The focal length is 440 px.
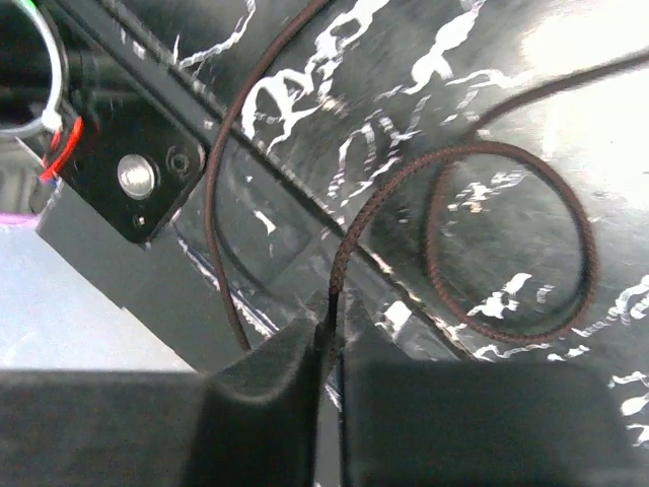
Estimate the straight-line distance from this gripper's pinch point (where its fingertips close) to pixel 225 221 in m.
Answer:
0.097

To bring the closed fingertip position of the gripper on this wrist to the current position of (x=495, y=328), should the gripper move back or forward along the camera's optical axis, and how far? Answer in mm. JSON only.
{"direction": "forward", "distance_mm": 51}

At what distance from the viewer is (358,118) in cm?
18.9

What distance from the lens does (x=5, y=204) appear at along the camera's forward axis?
260 mm

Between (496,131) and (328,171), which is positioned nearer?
(496,131)

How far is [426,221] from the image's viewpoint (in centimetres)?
19.4

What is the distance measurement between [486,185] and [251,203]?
11.0 cm

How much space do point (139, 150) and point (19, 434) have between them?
20.7 centimetres

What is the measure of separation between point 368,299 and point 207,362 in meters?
0.138

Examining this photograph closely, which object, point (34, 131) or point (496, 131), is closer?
point (496, 131)

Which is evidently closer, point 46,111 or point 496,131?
point 496,131

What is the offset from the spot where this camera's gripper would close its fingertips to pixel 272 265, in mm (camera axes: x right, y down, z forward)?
(-29, -8, 76)

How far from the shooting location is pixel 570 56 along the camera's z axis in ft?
0.524

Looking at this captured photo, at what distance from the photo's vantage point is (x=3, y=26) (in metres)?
0.188

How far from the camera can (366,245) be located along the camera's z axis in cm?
20.6

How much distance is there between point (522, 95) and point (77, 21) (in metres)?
0.203

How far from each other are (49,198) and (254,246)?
0.392 feet

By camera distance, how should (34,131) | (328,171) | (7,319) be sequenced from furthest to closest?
1. (7,319)
2. (34,131)
3. (328,171)

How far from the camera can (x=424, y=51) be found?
6.85 inches

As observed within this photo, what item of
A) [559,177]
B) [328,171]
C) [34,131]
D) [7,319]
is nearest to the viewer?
[559,177]

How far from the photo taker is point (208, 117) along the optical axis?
0.209 m

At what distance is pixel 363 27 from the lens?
0.584ft

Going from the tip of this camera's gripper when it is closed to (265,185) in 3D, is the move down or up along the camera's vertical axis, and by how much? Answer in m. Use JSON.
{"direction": "up", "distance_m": 0.047}

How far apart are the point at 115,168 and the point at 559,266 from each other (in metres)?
0.217

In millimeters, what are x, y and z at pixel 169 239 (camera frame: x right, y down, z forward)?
(-80, -2, 236)

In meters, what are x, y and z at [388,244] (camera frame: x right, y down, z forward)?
(0.030, 0.000, 0.203)

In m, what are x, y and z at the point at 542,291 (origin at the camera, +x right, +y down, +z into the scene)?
(0.097, 0.021, 0.189)
